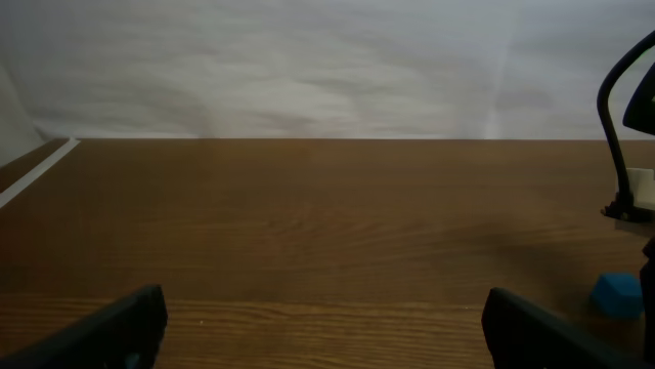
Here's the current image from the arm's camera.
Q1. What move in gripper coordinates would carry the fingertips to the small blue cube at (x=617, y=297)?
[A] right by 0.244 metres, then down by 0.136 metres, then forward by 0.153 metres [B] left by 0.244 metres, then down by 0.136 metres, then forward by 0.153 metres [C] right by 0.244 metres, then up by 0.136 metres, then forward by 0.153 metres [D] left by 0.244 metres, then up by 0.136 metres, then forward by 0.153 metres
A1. [A]

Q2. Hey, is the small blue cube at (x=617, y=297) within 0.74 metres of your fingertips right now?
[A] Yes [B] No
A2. [A]

